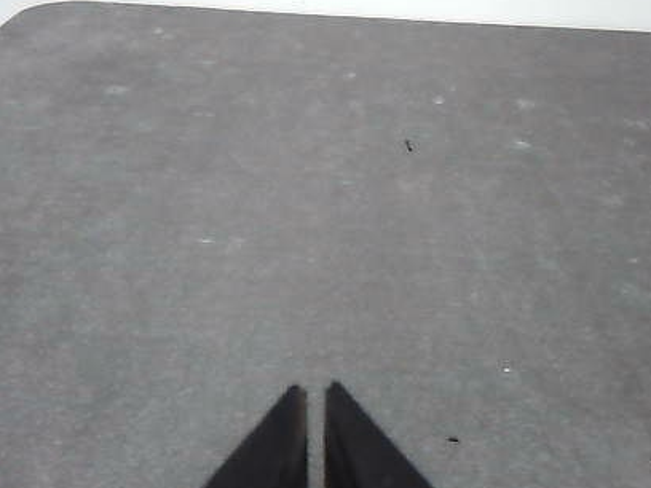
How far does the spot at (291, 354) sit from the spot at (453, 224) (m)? 0.140
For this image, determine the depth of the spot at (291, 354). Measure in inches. 12.0
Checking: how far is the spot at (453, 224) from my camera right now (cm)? 39.9
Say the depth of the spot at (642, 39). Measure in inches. 27.1
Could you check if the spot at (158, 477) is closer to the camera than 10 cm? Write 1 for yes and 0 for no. 0
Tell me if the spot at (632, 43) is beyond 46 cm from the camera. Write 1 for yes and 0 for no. 1
